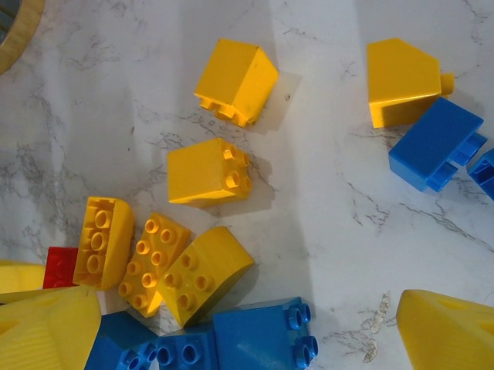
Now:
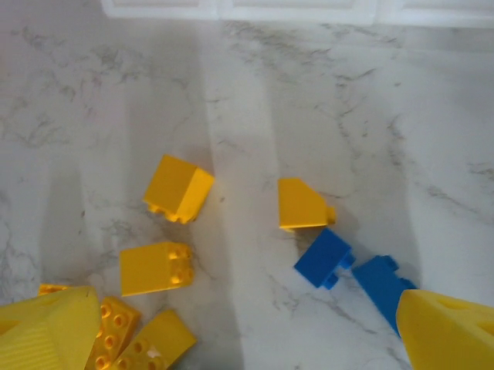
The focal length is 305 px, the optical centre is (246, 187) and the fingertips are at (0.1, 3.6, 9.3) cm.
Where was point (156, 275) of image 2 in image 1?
[208, 176]
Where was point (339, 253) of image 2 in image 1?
[460, 132]
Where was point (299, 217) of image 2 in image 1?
[399, 89]
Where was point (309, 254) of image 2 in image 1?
[413, 134]
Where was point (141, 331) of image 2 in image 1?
[190, 246]
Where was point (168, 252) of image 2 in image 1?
[222, 150]
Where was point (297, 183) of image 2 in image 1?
[395, 44]
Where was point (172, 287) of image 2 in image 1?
[226, 191]
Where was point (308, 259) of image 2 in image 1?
[411, 140]
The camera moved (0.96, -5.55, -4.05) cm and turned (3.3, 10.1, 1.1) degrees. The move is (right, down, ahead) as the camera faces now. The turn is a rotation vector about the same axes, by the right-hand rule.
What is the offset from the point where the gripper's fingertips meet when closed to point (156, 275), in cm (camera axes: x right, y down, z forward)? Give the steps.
Same point in image 1: (208, 176)
Lens distortion: small
Corrected for the turn = (208, 176) rotated by (-3.3, -10.1, -1.1) degrees = (152, 195)
Shift in y = 195 − 275 = -80 px
Pixels from centre = 195 − 187 = 8 px
Depth = (focal length × move down − pixels from centre × move ahead) ÷ shift = (305 × (-5.55) − 8 × (-4.05)) ÷ (-80) = (-1692.75 − (-32.4)) ÷ (-80) = -1660.35 ÷ (-80) = 20.8 cm
Right of the camera = (x − centre x) × depth ÷ focal length = (156 − 246) × 20.8 ÷ 305 = -6.1 cm
Down from the camera = (y − centre y) × depth ÷ focal length = (275 − 187) × 20.8 ÷ 305 = 6.0 cm
Offset = (right, down, depth) − fingertips = (-6.1, 6.0, 20.8) − (0.1, 3.6, 9.3) = (-6.2, 2.4, 11.5) cm
If I closed now, would that point be between the fingertips? no
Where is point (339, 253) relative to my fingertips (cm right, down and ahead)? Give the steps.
Same point in image 1: (460, 132)
Lens distortion: small
Corrected for the turn = (460, 132) rotated by (-3.3, -10.1, -1.1) degrees = (386, 151)
Shift in y = 151 − 253 = -102 px
Pixels from centre = 151 − 187 = -36 px
Depth = (focal length × move down − pixels from centre × move ahead) ÷ shift = (305 × (-5.55) − (-36) × (-4.05)) ÷ (-102) = (-1692.75 − 145.8) ÷ (-102) = -1838.55 ÷ (-102) = 18.0 cm
Right of the camera = (x − centre x) × depth ÷ focal length = (339 − 246) × 18.0 ÷ 305 = 5.5 cm
Down from the camera = (y − centre y) × depth ÷ focal length = (253 − 187) × 18.0 ÷ 305 = 3.9 cm
Offset = (right, down, depth) − fingertips = (5.5, 3.9, 18.0) − (0.1, 3.6, 9.3) = (5.4, 0.3, 8.7) cm
If I closed now, would that point be between the fingertips? no
